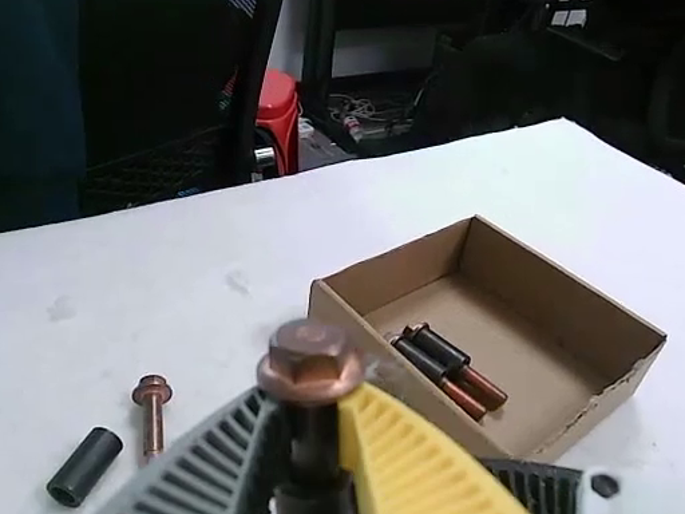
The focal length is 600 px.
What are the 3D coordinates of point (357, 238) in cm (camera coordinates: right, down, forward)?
(1.5, -1.7, 58.0)

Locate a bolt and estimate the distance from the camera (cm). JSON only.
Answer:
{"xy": [311, 358], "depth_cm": 11.4}

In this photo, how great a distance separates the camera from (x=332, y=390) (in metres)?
0.115

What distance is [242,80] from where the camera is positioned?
2.878 feet

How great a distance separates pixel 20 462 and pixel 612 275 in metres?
0.525

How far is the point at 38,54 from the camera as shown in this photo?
2.010 ft

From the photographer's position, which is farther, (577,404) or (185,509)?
(577,404)

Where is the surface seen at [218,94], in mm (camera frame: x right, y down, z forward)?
(-172, -226, 846)

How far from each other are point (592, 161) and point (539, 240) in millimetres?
218

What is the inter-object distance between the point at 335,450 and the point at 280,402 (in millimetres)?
17

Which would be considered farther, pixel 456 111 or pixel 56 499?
pixel 456 111

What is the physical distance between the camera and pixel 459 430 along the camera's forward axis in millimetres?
369

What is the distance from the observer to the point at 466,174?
72.3 cm

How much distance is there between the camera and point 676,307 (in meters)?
0.560

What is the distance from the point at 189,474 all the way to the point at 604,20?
1905 millimetres

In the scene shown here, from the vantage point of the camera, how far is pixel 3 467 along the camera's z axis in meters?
0.358

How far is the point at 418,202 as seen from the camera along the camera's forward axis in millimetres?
646

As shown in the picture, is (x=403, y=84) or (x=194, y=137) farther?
(x=403, y=84)
